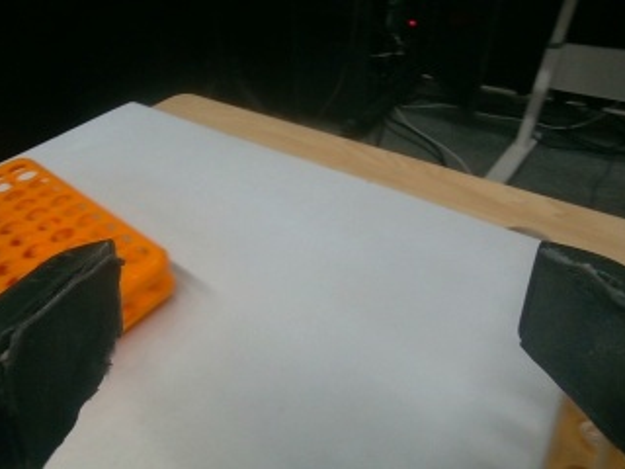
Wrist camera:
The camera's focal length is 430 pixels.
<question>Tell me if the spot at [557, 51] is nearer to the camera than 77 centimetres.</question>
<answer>no</answer>
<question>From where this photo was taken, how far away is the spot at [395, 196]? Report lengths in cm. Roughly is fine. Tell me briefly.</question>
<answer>The spot at [395, 196] has a depth from the camera of 42 centimetres.</answer>
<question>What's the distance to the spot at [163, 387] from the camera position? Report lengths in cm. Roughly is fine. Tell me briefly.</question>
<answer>The z-distance from the camera to the spot at [163, 387] is 27 centimetres.</answer>
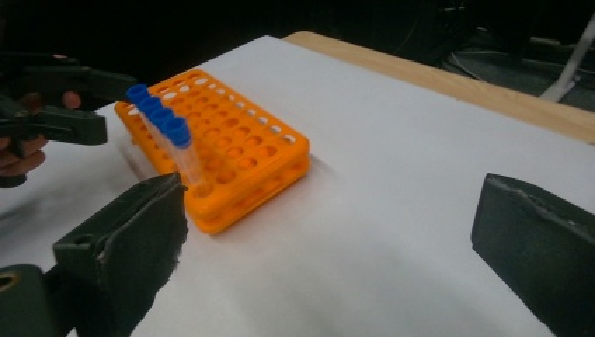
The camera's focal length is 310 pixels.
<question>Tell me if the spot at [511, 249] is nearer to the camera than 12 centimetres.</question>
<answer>yes</answer>
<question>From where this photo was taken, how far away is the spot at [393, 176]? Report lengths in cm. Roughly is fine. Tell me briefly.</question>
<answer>The spot at [393, 176] has a depth from the camera of 31 centimetres.</answer>
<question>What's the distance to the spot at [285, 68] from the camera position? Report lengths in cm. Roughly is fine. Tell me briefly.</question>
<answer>The z-distance from the camera to the spot at [285, 68] is 51 centimetres.</answer>
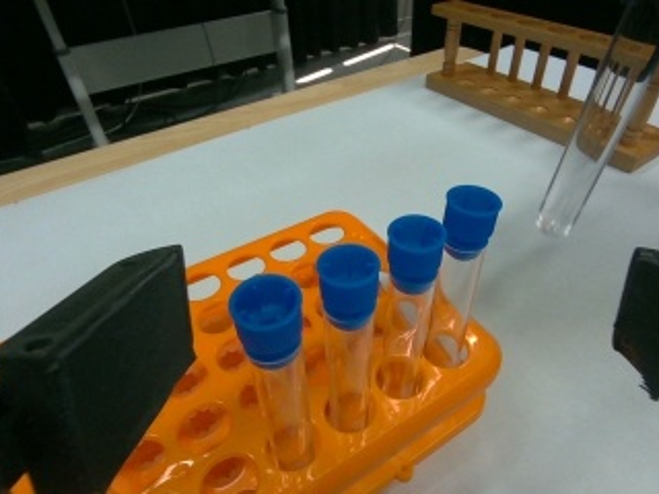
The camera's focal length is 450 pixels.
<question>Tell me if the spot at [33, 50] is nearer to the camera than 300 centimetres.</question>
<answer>yes</answer>
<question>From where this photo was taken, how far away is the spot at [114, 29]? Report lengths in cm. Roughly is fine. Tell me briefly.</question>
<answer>The spot at [114, 29] has a depth from the camera of 172 centimetres.</answer>
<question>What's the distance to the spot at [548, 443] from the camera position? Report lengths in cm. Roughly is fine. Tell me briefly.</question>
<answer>The z-distance from the camera to the spot at [548, 443] is 19 centimetres.</answer>
